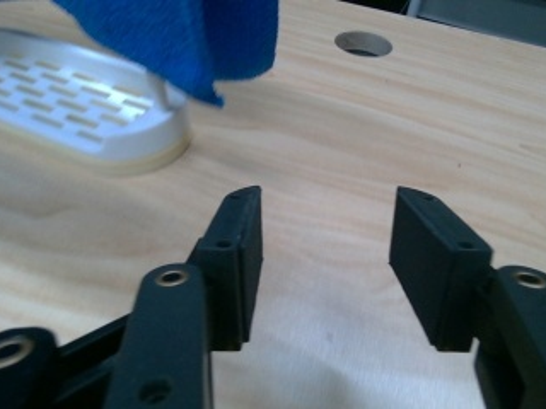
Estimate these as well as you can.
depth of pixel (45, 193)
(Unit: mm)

190 millimetres

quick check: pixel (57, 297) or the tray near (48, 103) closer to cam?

Pixel (57, 297)

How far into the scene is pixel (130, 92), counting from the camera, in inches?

9.0 inches

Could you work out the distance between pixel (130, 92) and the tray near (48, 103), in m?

0.044 metres

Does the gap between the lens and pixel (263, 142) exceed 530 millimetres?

Nope

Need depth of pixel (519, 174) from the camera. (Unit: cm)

20.6 centimetres

